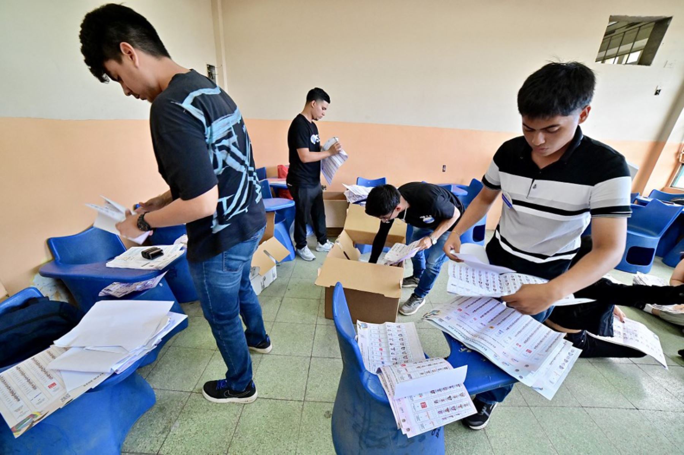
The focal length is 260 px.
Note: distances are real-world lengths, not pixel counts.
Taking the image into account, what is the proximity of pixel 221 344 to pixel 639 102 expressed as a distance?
197 inches

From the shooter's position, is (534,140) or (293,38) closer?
(534,140)

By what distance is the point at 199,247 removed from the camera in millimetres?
901

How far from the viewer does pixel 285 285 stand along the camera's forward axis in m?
2.22

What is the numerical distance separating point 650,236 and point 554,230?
2.98 m

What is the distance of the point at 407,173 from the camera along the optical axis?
3.40m

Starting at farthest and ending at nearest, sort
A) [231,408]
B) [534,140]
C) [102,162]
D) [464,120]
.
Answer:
[464,120]
[102,162]
[231,408]
[534,140]

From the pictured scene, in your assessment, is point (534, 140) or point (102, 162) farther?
point (102, 162)

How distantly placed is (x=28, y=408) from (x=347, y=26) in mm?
3527

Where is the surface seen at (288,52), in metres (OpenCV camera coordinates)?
(-0.59, -1.95, 2.89)

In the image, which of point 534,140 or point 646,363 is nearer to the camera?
point 534,140

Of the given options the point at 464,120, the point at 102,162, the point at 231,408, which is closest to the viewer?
the point at 231,408

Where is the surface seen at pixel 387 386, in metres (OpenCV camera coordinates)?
(0.12, 0.44, 0.71)

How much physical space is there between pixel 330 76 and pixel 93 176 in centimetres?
242

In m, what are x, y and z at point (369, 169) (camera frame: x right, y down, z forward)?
(0.36, -0.76, 3.36)

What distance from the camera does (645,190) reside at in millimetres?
3523

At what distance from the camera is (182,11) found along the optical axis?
2.25m

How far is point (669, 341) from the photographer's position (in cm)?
183

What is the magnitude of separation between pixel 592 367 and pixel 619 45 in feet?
17.4

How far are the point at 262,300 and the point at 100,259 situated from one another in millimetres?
1024

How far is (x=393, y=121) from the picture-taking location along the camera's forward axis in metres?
3.15

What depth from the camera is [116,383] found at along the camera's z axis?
0.99 metres

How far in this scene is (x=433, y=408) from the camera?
2.18 ft
